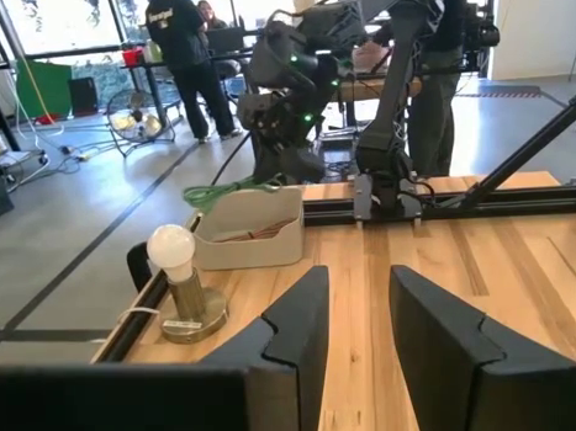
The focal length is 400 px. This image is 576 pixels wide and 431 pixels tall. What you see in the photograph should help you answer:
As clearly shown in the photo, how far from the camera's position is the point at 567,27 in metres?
4.251

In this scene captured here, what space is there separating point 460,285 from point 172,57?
3.654 meters

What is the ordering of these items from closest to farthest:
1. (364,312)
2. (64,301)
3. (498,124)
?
(364,312), (64,301), (498,124)

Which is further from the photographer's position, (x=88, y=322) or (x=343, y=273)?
(x=88, y=322)

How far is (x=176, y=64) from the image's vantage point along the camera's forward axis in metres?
3.667

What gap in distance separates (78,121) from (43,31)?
3.445 feet

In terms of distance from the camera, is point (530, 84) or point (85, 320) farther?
point (530, 84)

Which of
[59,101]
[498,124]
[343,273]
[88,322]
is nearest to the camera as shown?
[343,273]

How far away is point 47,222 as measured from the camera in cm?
310.6

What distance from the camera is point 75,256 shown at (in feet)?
8.444

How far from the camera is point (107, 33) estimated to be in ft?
15.659

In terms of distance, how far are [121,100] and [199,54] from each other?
1.358 metres

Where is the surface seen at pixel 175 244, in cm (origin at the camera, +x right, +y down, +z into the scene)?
(-13.9, 3.6, 51.6)

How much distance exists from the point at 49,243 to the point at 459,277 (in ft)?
9.458

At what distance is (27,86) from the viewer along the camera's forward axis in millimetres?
4867

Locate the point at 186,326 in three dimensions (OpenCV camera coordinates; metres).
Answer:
(-0.134, 0.150, 0.550)

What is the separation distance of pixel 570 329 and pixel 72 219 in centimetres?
323.8

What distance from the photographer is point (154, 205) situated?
3.094 m

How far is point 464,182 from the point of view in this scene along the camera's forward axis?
31.87 inches

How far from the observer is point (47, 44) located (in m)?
4.920

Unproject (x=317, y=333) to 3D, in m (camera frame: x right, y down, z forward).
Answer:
(0.006, 0.023, 0.076)

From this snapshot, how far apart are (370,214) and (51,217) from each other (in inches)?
122.05

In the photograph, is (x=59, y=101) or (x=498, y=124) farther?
(x=59, y=101)
